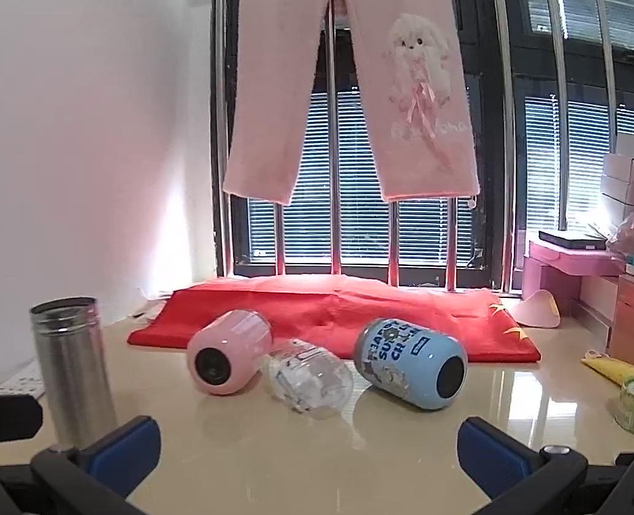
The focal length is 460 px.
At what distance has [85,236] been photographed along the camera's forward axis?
76.1 centimetres

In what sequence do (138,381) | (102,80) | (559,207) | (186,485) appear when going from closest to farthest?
(186,485) → (138,381) → (102,80) → (559,207)

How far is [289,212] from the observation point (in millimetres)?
1093

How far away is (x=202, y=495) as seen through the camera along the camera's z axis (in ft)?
1.051

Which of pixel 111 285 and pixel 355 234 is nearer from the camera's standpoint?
pixel 111 285

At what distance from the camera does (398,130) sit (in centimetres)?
88.6

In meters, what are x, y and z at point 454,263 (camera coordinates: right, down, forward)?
(0.307, 0.010, 0.990)

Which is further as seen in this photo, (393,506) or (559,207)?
(559,207)

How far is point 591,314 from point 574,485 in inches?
30.73

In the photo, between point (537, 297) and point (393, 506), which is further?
point (537, 297)

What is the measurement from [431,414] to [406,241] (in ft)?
2.172

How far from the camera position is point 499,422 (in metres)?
0.427

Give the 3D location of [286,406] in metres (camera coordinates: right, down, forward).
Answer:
(-0.033, 0.162, 0.480)

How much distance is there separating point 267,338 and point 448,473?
0.292 m

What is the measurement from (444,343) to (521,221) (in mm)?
697

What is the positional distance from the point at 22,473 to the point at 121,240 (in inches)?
34.45

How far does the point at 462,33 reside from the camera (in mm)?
971

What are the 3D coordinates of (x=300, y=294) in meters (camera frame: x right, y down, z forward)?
(-0.030, 0.067, 0.824)

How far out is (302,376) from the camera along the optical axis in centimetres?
44.8

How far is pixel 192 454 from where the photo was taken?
14.97 inches

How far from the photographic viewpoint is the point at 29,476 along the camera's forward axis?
0.233ft

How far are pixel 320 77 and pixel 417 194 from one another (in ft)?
1.151

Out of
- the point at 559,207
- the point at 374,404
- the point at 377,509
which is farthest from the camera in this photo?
the point at 559,207
